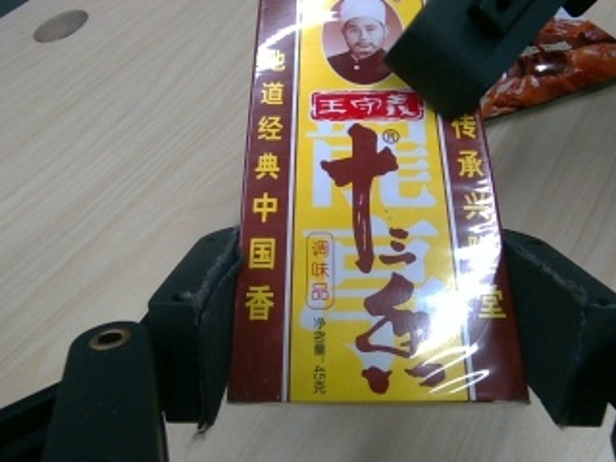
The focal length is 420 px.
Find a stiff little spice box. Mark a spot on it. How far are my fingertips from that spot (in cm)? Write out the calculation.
Where the fingertips would meet: pixel (369, 254), depth ≈ 11.2 cm
Stiff little spice box: pixel (374, 314), depth ≈ 7.5 cm
Ahead = object depth - fingertip depth = 7.5 - 11.2 = -3.7 cm
Right of the fingertips ≈ -0.3 cm
Down from the fingertips ≈ 0.9 cm
Total distance = √(ahead² + right² + down²) = √((-3.7)² + (-0.3)² + 0.9²) = 3.8 cm
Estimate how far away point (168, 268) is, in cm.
20.2
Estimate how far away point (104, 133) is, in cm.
26.8
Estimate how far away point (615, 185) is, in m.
0.186
